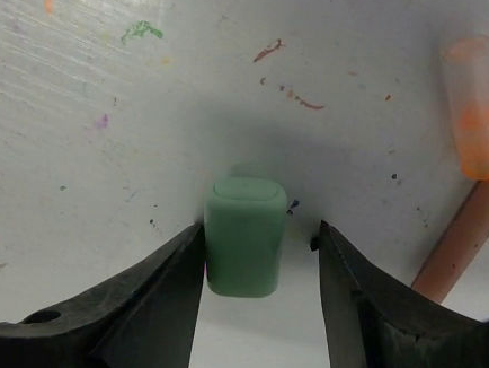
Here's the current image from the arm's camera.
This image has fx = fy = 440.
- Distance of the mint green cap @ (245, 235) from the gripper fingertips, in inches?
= 0.8
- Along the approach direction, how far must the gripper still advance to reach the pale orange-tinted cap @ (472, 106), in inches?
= 0.3
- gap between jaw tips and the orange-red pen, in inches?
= 2.8
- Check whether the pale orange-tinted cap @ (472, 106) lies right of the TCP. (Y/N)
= Y.
